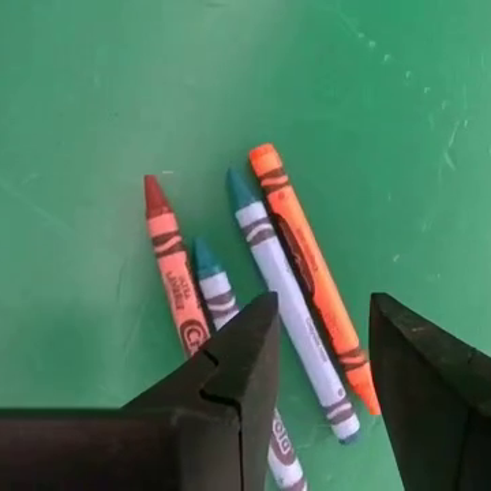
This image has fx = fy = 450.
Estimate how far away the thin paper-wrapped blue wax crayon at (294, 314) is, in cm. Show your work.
True size: about 9.1 cm
Opposite edges: (231, 169), (349, 440)
Size in the image = sqrt((349 - 231)^2 + (440 - 169)^2) = 296 px
Depth = focal length * true size / size in the image = 450 * 9.1 / 296 = 13.8 cm
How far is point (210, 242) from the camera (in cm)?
13.7
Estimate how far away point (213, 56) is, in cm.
14.0
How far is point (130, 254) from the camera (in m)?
0.131
